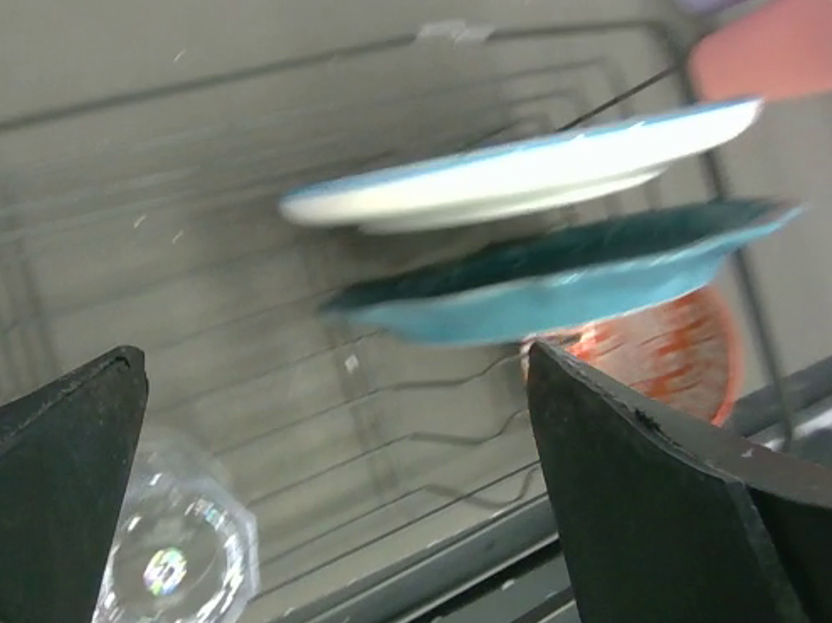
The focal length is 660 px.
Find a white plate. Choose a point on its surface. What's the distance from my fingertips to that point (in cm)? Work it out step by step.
Where the fingertips would meet: at (333, 361), depth ≈ 14.9 cm
White plate: at (513, 178), depth ≈ 20.9 cm
Ahead = object depth - fingertip depth = 20.9 - 14.9 = 6.0 cm
Right of the fingertips ≈ 5.8 cm
Down from the fingertips ≈ -5.0 cm
Distance = √(ahead² + right² + down²) = √(6.0² + 5.8² + (-5.0)²) = 9.7 cm
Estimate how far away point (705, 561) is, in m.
0.077
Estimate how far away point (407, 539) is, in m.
0.383
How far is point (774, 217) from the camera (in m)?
0.225
